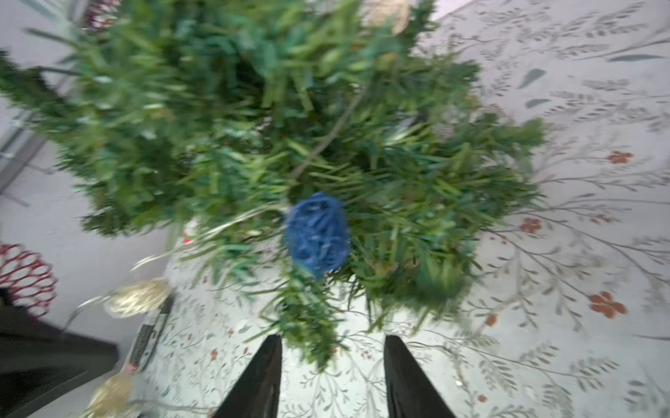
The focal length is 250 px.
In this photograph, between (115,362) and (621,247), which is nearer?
(115,362)

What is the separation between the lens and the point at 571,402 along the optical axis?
0.613ft

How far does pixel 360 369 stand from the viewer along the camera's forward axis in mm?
281

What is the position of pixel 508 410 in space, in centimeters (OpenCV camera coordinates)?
(14.1, 15.3, 20.3)

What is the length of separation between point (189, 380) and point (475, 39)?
710 millimetres

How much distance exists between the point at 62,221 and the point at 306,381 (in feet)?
2.256

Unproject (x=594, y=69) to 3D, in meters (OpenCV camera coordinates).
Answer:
(0.281, -0.141, 0.271)

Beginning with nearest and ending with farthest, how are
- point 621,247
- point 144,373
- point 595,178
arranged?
point 621,247
point 595,178
point 144,373

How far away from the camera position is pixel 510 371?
0.211 m

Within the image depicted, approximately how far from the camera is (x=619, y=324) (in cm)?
18.8

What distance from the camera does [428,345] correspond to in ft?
0.831

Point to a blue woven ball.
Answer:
[316,233]

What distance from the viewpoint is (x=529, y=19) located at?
0.344 m

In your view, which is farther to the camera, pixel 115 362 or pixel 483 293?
pixel 483 293

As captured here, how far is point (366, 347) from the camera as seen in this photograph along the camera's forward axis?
28.7cm

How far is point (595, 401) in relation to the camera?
0.181 meters

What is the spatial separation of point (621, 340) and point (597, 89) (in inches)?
9.01

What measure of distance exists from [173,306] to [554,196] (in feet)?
2.326
